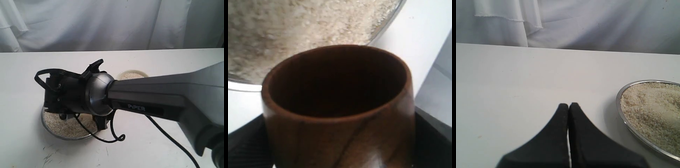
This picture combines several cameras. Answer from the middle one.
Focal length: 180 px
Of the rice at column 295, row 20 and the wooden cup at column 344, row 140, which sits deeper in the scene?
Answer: the rice
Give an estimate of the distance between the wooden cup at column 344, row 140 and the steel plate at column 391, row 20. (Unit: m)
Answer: 0.169 metres
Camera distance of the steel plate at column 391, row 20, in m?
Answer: 0.197 metres
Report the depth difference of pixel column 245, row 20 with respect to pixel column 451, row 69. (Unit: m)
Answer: -0.512 metres
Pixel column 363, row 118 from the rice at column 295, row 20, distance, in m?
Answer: 0.095 metres
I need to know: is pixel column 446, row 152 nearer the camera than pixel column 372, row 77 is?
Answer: yes
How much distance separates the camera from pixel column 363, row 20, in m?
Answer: 0.177 metres
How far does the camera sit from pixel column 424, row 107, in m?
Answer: 0.695 metres
